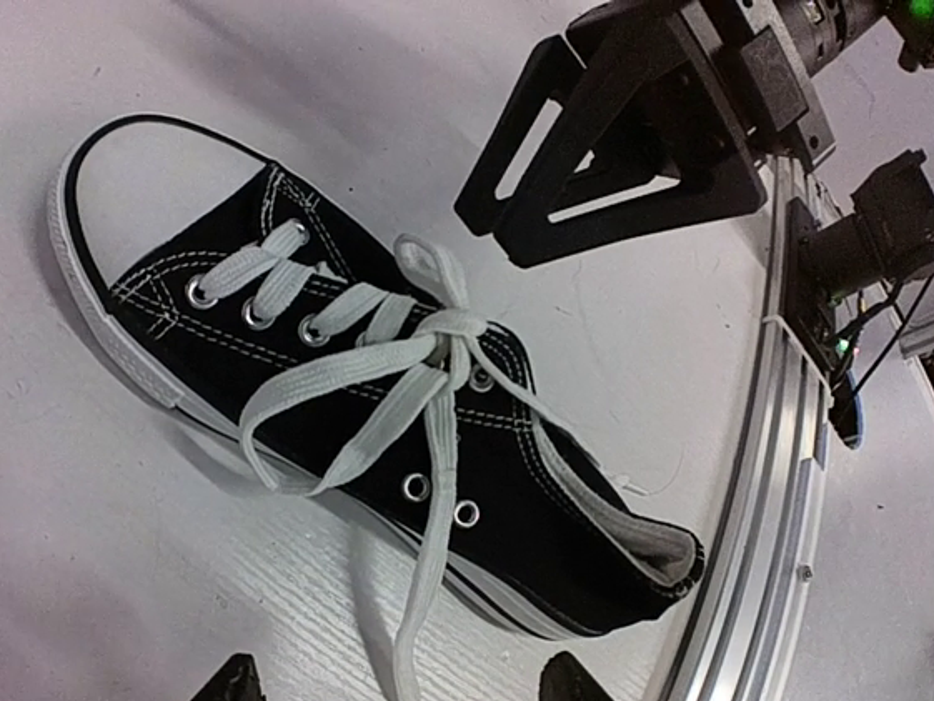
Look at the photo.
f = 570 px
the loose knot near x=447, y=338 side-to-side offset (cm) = right 1.0
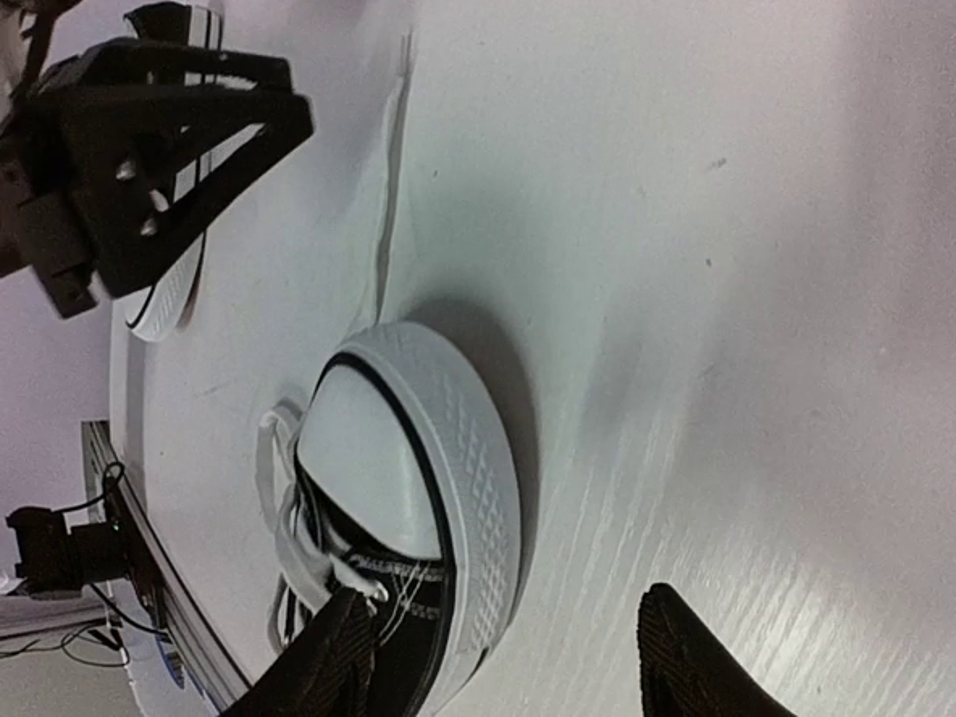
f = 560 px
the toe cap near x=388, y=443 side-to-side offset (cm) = left 3.3
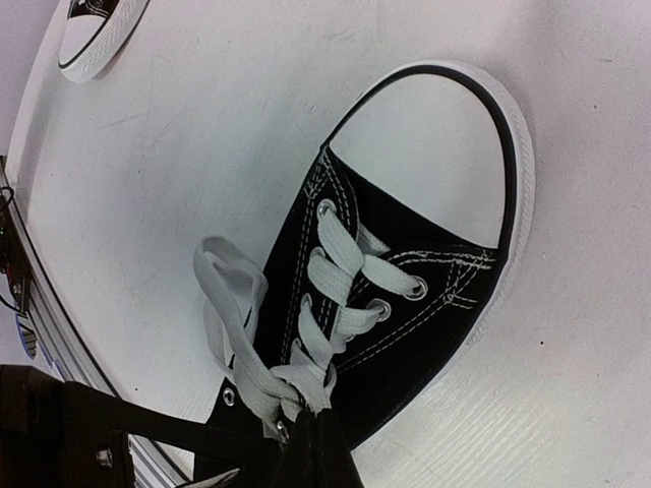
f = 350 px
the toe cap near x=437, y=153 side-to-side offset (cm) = right 3.5
